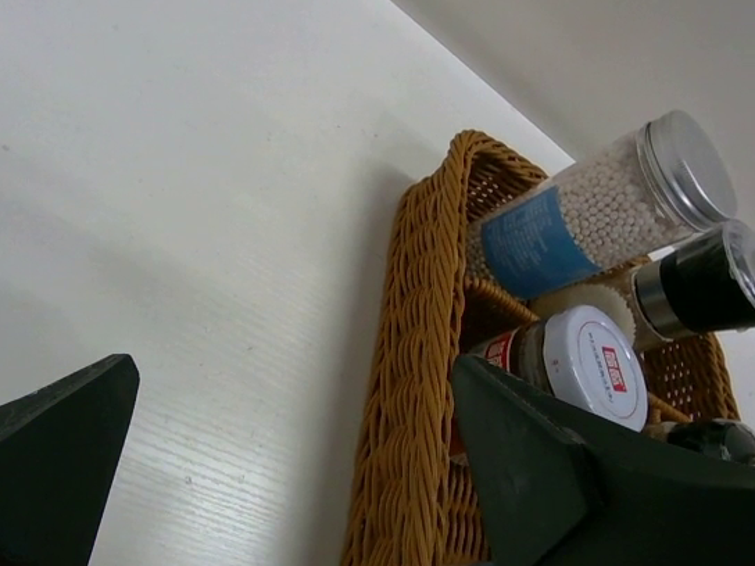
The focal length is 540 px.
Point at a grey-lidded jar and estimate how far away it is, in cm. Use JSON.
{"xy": [657, 189], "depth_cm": 24.2}
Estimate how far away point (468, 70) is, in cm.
50.5
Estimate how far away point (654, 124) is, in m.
0.249
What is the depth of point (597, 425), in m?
0.091
